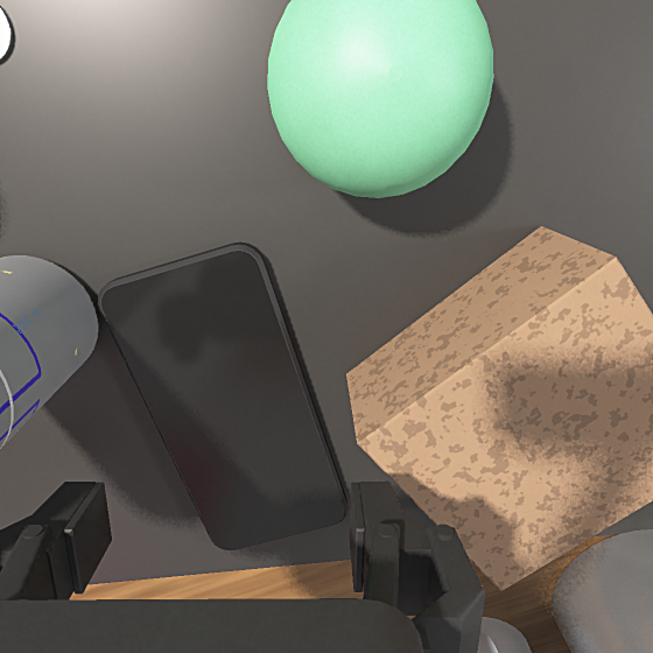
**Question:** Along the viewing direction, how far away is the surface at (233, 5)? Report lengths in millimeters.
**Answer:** 175 millimeters.

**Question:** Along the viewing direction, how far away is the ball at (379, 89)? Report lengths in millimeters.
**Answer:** 126 millimeters.

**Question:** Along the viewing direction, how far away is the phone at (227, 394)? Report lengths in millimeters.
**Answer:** 220 millimeters.

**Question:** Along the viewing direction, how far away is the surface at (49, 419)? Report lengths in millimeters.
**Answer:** 230 millimeters.

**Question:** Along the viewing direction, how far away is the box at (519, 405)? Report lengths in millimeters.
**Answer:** 172 millimeters.

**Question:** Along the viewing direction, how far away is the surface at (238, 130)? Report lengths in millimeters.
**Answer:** 189 millimeters.

